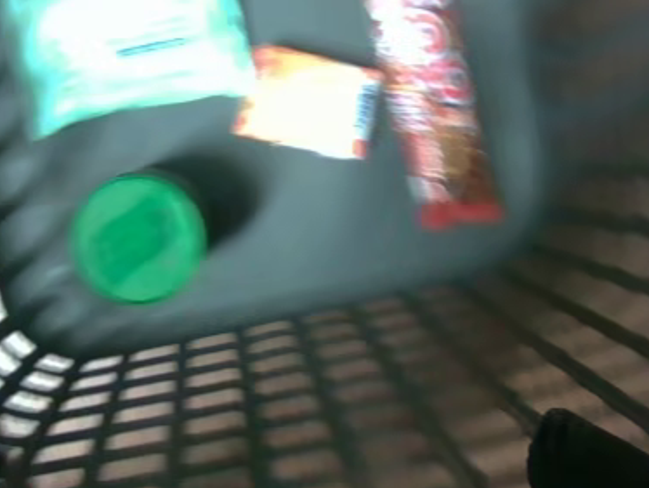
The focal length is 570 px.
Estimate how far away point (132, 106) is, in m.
0.343
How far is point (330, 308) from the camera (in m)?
0.367
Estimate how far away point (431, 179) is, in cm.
36.6
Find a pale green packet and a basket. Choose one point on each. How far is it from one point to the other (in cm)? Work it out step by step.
Pale green packet: at (134, 42), depth ≈ 33.1 cm
Basket: at (264, 414), depth ≈ 26.6 cm
Difference across the image ≈ 21.2 cm
Depth difference = 33.1 - 26.6 = 6.5 cm
Straight-line distance = sqrt(difference across the image^2 + depth difference^2) = sqrt(21.2^2 + 6.5^2) = 22.2 cm
